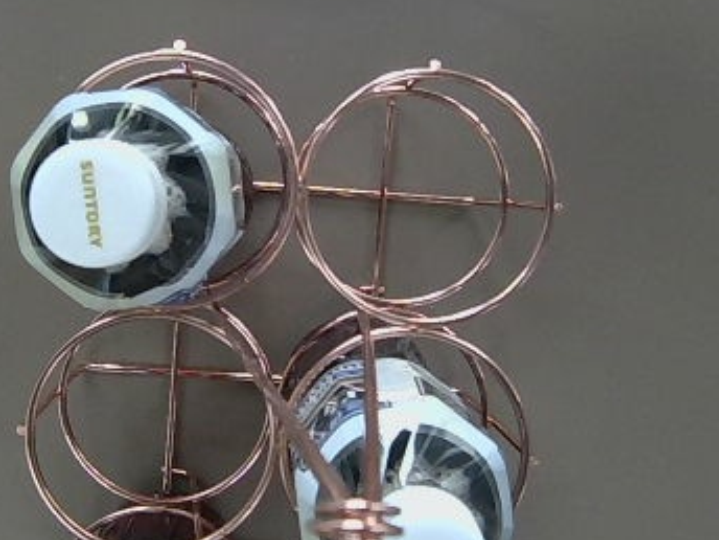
Subtracting the depth of the surface at (72, 225) from that of the surface at (663, 312) gives 24cm.
